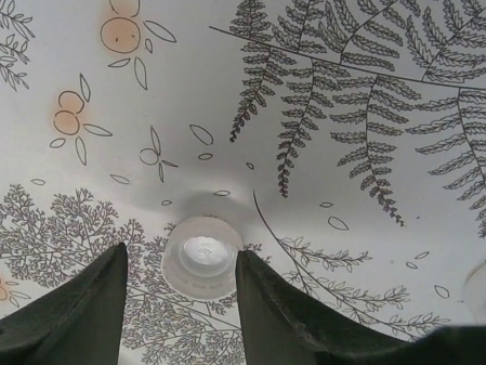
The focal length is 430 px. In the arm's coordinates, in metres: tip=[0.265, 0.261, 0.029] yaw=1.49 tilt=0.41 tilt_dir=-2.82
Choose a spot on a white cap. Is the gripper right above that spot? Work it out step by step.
White cap: pixel (204, 256)
Where the gripper would land: (188, 233)
Gap right in the image ~ 0.006 m
Gap up in the image ~ -0.011 m
Image right, in the arm's axes = (cos(yaw), sin(yaw)) = (cos(1.49), sin(1.49)) = (0.081, 0.997)
Image up, in the arm's axes = (-sin(yaw), cos(yaw)) = (-0.997, 0.081)
Move = gap right * image right + gap up * image up = 0.006 * (0.081, 0.997) + (-0.011) * (-0.997, 0.081) = (0.011, 0.005) m
Target = tip + move = (0.265, 0.261) + (0.011, 0.005) = (0.276, 0.266) m
Distance to move = sqrt(0.011**2 + 0.005**2) = 0.012 m
Lined up (within 0.02 m)? 0.012 < 0.02, so yes
